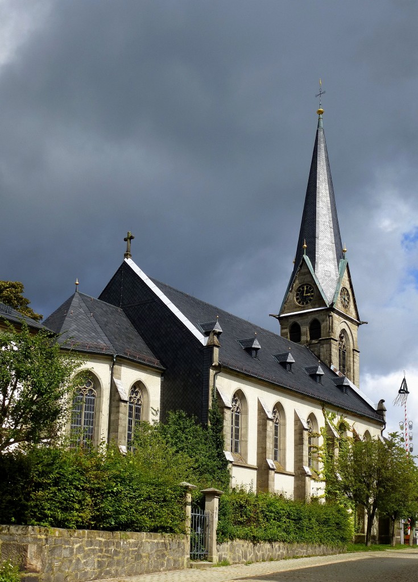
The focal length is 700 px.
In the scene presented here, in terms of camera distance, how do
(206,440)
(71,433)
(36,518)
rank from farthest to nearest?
1. (206,440)
2. (71,433)
3. (36,518)

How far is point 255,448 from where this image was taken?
38625 mm

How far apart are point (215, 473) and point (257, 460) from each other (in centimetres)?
562

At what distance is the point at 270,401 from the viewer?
134ft

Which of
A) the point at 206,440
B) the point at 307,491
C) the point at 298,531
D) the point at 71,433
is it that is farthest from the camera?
the point at 307,491

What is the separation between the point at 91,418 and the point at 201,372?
616 centimetres

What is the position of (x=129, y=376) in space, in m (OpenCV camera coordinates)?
(-3.93, 4.26, 34.84)

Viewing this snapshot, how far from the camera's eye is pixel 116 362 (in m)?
33.9

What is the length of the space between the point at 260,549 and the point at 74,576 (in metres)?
10.4

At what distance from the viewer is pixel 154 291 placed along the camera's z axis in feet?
130

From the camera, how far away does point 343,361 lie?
193 feet

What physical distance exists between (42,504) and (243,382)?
897 inches

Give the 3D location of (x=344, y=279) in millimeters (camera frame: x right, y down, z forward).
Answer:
(11607, -996, 59781)

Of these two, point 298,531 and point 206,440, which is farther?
point 206,440

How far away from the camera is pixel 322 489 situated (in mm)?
43625

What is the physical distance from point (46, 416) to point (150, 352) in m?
20.7

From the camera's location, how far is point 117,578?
1738cm

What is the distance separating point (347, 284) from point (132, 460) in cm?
4147

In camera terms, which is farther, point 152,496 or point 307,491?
point 307,491

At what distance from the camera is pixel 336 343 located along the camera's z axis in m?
57.1

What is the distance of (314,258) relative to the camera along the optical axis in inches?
2355

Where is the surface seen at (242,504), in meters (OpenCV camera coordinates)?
(1.17, 7.45, 24.41)

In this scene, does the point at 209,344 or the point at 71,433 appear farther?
the point at 209,344
